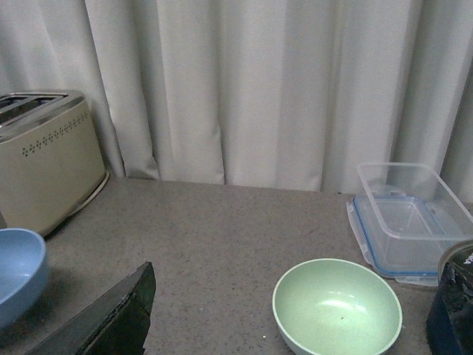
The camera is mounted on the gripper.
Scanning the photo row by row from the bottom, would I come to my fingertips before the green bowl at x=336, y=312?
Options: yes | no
no
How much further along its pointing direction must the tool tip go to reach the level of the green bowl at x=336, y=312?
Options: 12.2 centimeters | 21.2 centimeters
21.2 centimeters
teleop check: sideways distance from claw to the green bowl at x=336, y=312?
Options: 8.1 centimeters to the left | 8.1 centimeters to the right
8.1 centimeters to the right
